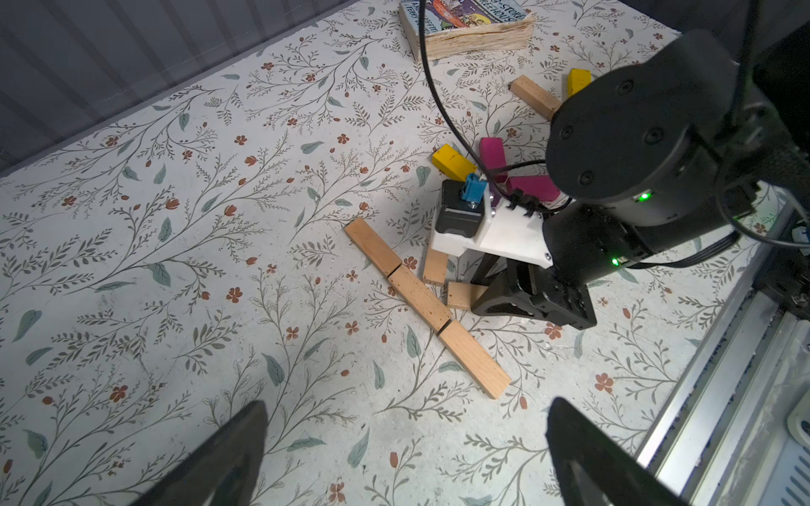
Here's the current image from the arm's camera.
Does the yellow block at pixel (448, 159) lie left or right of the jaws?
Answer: Right.
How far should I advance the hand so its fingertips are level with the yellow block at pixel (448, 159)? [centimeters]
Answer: 31.9 cm.
